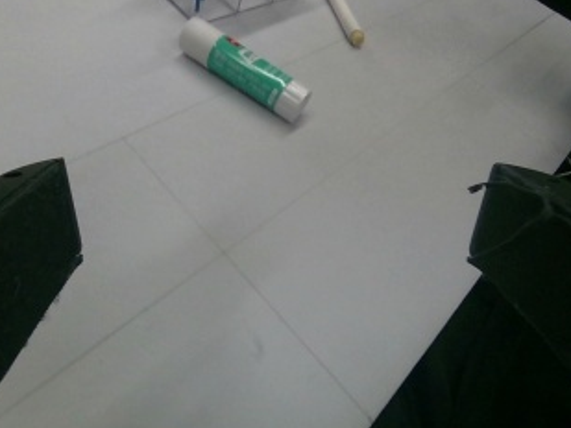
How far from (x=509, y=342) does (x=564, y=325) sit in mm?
192

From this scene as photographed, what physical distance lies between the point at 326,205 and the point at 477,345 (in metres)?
0.11

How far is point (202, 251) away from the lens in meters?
0.21

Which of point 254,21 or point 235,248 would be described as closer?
point 235,248

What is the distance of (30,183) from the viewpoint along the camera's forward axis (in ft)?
0.22

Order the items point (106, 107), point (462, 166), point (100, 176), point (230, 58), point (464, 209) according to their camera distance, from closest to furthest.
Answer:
point (100, 176) → point (106, 107) → point (230, 58) → point (464, 209) → point (462, 166)

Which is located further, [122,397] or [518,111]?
[518,111]

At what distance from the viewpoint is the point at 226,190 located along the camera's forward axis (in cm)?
23.3

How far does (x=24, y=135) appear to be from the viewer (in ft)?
0.68

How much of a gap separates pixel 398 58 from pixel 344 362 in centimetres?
27.7

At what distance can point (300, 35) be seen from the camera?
0.34m

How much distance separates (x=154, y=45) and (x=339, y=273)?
0.20 m

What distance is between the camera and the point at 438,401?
0.21 m

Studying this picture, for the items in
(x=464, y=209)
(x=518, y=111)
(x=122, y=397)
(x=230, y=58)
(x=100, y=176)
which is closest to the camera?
(x=122, y=397)

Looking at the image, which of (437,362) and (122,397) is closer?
(122,397)

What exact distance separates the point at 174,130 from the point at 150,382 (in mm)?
147

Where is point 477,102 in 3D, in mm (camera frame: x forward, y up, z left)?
(366, 98, -167)

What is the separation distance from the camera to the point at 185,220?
0.702ft

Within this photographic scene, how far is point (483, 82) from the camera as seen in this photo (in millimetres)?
388

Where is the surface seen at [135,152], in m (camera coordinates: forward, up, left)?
(0.226, 0.036, 0.087)

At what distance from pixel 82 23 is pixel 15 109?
9.1 centimetres

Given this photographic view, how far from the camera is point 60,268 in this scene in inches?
3.00

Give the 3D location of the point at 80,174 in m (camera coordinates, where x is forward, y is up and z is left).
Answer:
(0.207, 0.022, 0.111)
